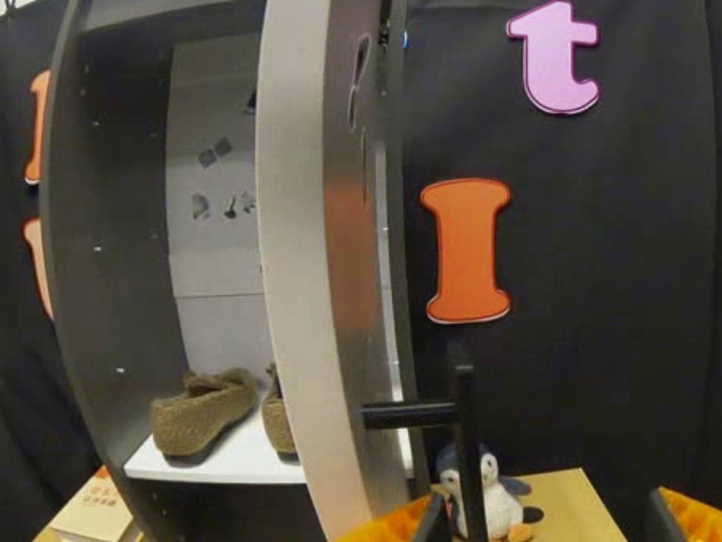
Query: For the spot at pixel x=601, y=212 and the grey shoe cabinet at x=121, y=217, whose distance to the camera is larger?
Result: The spot at pixel x=601, y=212
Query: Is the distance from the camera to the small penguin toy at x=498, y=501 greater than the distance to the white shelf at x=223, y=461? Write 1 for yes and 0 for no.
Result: 1
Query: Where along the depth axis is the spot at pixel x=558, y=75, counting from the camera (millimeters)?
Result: 929 mm
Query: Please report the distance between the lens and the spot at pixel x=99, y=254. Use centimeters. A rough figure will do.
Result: 57 cm
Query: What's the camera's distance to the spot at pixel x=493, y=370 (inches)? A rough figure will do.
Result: 41 in
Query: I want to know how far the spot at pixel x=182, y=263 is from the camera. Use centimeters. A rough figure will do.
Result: 77 cm
